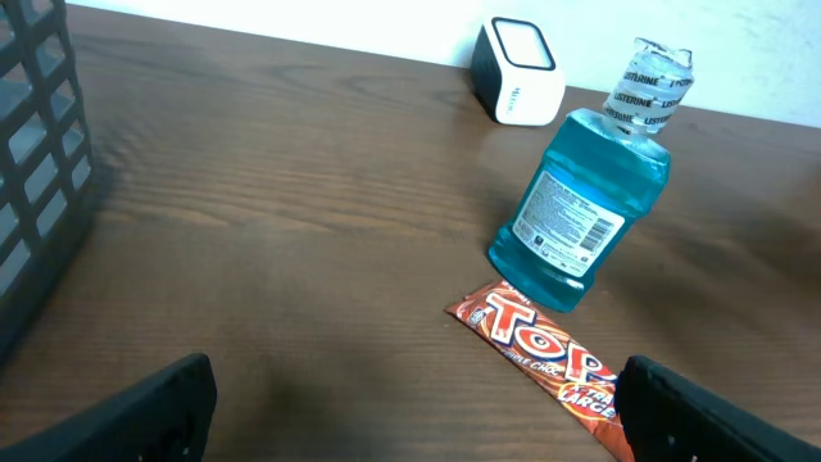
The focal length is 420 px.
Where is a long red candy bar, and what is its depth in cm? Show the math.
Position in the image: (497, 312)
Edges: (540, 384), (576, 343)
Apparent span = √((576 - 540)² + (384 - 343)²) = 55 px
Physical span ≈ 3.5 cm
Depth = focal length · physical span / apparent span = 420 · 3.5 / 55 = 26.7 cm
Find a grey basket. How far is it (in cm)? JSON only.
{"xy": [46, 164], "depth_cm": 20.0}
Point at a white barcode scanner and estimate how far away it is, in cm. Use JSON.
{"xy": [517, 76], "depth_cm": 46.6}
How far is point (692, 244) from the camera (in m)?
0.413
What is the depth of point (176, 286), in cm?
25.8
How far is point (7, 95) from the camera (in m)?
0.170
